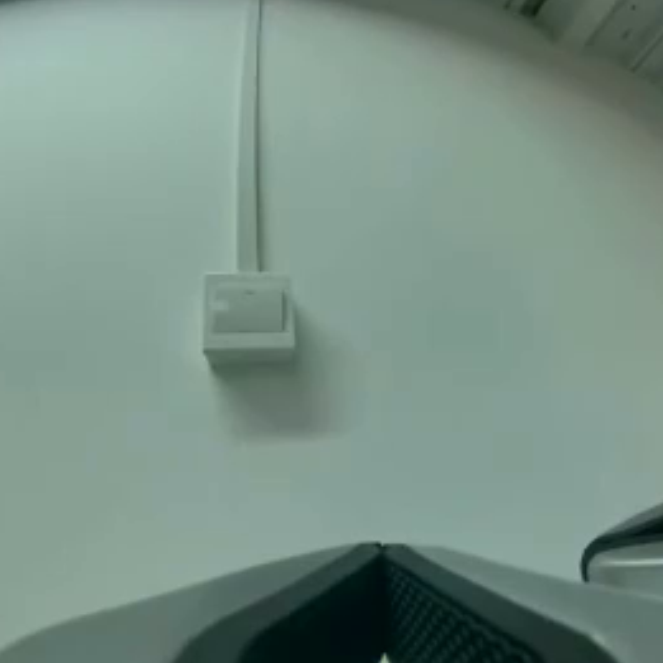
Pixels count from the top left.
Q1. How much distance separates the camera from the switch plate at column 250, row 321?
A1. 342 millimetres

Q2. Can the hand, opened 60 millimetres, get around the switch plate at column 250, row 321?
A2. no

